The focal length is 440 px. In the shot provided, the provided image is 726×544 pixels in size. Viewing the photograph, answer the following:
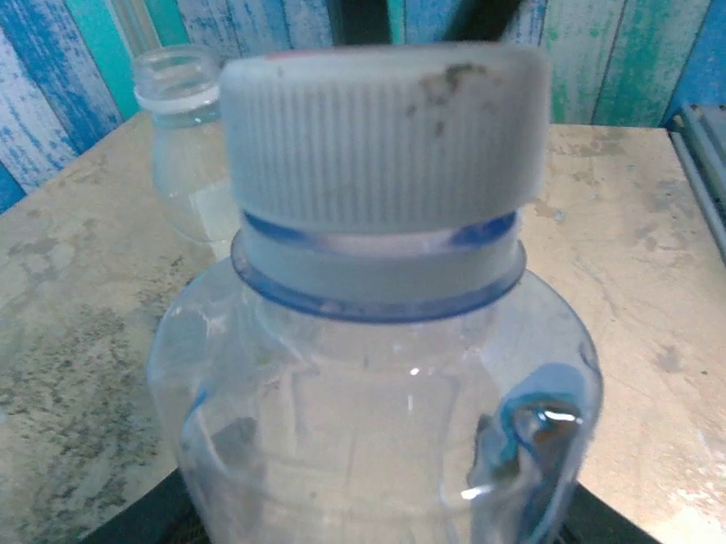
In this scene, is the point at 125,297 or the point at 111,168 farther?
the point at 111,168

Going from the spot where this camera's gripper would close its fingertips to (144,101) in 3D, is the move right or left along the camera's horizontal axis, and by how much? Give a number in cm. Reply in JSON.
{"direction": "left", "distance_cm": 9.6}

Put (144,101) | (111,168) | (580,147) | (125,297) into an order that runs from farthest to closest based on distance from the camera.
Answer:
(111,168)
(580,147)
(125,297)
(144,101)

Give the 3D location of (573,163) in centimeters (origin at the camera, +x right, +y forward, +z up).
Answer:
(21.9, 46.2, 11.4)

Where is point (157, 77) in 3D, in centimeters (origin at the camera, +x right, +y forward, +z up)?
(-9.0, 19.1, 8.5)

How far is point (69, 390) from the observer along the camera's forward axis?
1.024 feet

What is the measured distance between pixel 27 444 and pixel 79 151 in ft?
1.458

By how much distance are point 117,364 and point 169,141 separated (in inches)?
7.88

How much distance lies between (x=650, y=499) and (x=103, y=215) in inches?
20.56

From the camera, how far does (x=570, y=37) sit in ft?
1.675

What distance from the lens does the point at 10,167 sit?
1.673 ft

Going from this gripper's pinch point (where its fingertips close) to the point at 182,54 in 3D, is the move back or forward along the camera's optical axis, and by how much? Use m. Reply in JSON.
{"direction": "forward", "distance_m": 0.105}

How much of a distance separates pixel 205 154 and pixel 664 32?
53.6 centimetres

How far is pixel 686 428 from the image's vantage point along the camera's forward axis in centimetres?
25.5

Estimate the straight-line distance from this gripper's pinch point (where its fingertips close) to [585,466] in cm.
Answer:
20.7

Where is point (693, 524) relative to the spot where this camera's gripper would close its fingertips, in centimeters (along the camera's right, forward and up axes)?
(16.5, 12.6, -9.4)

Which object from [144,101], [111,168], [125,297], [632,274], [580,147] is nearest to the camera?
[144,101]

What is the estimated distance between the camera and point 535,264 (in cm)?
36.1

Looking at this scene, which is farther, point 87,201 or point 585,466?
point 87,201

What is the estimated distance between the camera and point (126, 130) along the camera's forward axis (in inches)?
24.30

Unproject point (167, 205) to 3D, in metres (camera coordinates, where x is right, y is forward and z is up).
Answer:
(-0.100, 0.224, 0.034)

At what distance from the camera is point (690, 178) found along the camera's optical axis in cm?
44.4

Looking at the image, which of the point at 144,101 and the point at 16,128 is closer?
the point at 144,101

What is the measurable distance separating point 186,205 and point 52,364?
212 mm

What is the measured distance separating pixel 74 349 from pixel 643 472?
0.393m

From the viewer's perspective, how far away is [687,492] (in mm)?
231

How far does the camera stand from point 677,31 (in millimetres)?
482
